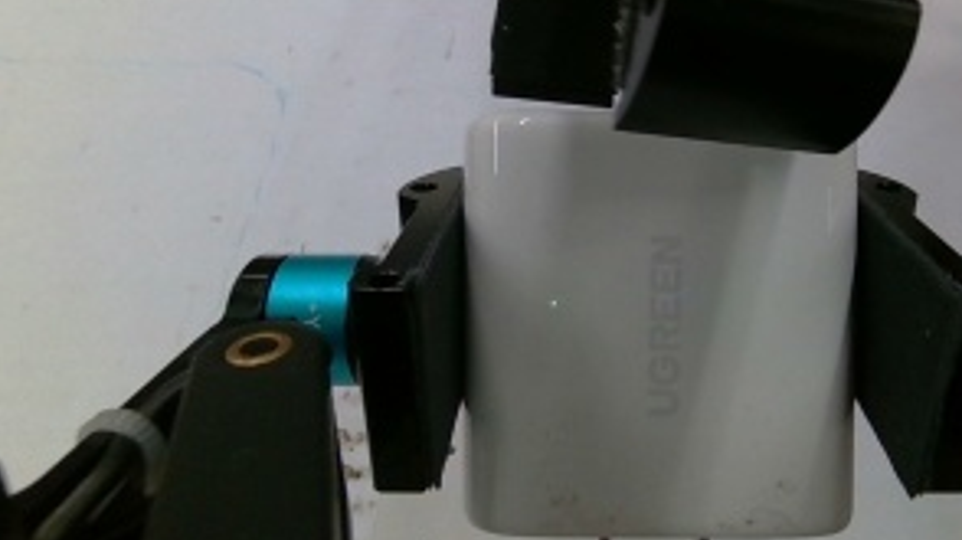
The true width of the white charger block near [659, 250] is 4.0 centimeters.
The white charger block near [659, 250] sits 7.4 centimeters from the camera.
